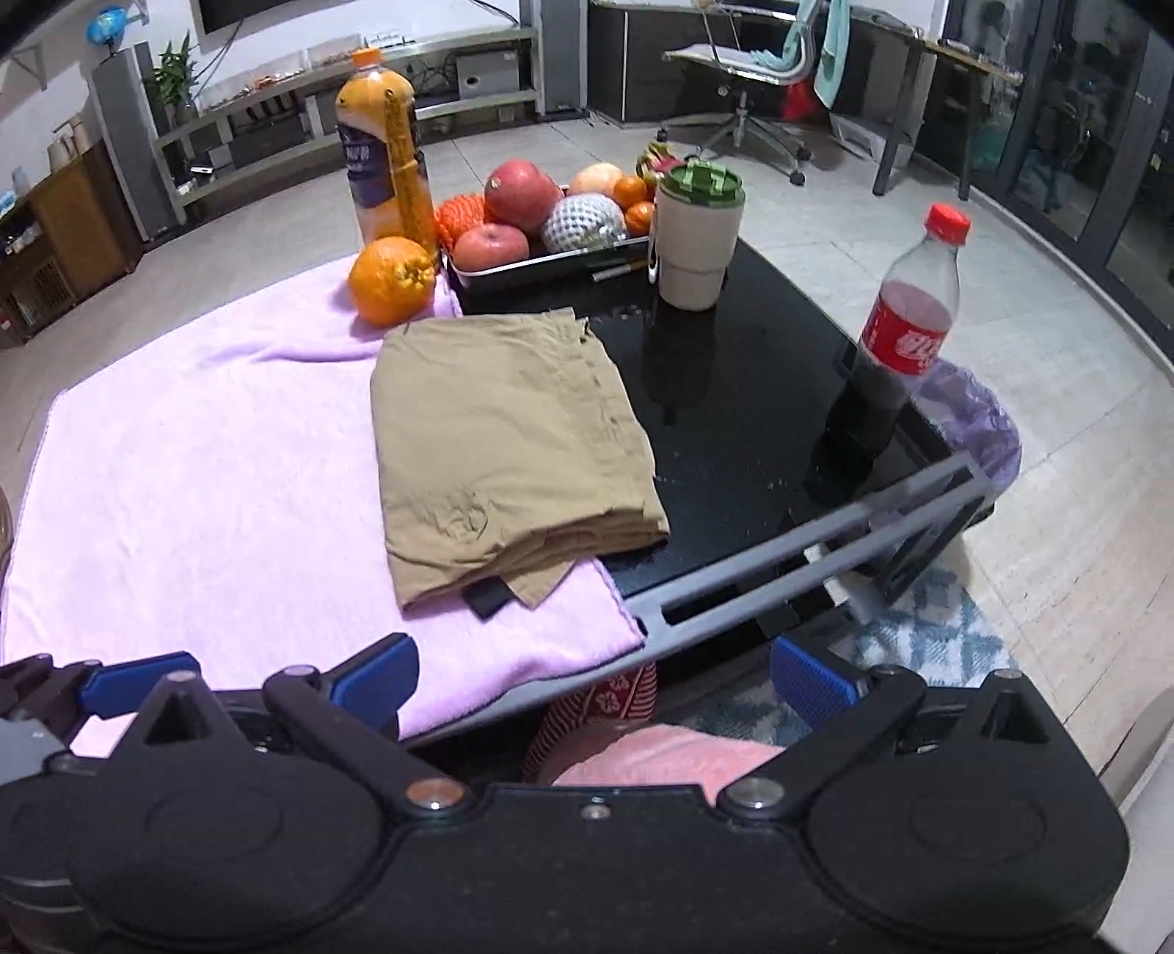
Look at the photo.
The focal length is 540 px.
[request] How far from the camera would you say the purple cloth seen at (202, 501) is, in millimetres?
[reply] I'd estimate 412 millimetres.
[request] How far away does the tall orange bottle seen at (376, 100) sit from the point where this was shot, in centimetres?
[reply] Approximately 39.3 centimetres.
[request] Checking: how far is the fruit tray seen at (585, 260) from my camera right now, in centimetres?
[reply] Looks like 57.3 centimetres.
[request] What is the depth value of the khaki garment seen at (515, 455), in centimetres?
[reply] I'd estimate 39.4 centimetres.
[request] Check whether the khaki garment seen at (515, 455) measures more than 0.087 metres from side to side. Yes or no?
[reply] yes
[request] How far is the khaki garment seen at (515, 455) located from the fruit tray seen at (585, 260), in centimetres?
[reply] It's about 30.6 centimetres.
